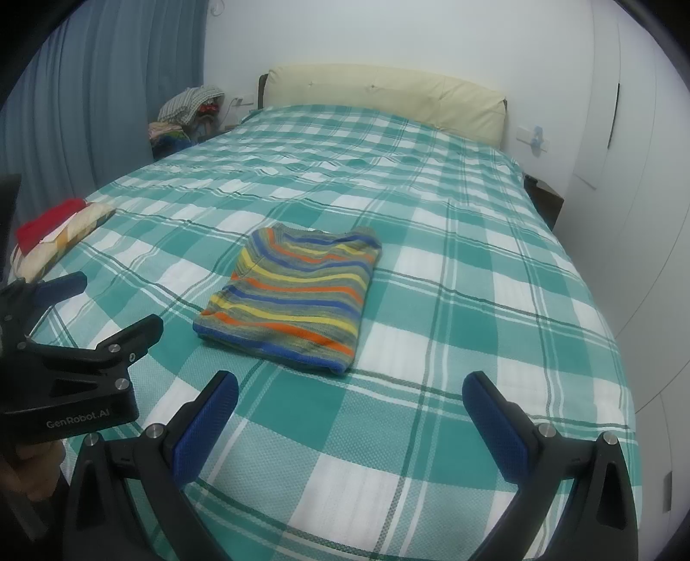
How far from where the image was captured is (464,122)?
1206mm

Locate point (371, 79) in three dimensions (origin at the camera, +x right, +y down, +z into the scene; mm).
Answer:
(135, -1321, 1215)

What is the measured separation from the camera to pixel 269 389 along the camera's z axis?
0.792 feet

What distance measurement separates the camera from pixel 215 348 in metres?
0.27

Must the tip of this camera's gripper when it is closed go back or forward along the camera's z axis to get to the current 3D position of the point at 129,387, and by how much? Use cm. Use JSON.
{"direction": "back", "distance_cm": 4.2}

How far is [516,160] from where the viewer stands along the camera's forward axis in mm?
1364

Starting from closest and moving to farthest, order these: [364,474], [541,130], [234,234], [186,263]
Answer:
[364,474] → [186,263] → [234,234] → [541,130]

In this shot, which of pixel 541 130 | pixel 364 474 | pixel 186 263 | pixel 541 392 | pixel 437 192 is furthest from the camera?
pixel 541 130

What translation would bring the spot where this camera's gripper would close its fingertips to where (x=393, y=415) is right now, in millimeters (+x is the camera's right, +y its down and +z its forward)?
(41, 75, 101)

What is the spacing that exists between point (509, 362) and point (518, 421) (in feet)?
0.87

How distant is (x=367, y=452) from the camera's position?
0.661ft

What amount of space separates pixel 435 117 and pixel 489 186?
29.46 inches

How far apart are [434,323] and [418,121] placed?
1454mm

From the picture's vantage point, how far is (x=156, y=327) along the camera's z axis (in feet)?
0.42

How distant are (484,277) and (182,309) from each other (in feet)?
1.50

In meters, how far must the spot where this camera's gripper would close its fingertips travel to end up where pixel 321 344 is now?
0.14

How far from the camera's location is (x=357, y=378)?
260mm

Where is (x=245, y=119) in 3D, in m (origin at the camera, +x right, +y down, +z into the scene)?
(-0.722, -1.235, 1.453)

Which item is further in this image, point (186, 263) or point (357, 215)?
point (357, 215)

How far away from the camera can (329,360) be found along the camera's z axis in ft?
0.84

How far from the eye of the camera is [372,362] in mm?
277

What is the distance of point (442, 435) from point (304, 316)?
0.19 meters

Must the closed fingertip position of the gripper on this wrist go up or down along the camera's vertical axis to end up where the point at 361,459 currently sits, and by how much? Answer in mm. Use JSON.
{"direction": "down", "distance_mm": 103}

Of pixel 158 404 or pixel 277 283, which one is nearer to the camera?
pixel 158 404

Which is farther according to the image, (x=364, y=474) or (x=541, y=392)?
(x=541, y=392)

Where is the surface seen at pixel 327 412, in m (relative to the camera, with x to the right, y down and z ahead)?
(-0.020, 0.107, 0.229)

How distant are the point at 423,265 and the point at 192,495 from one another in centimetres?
41.9
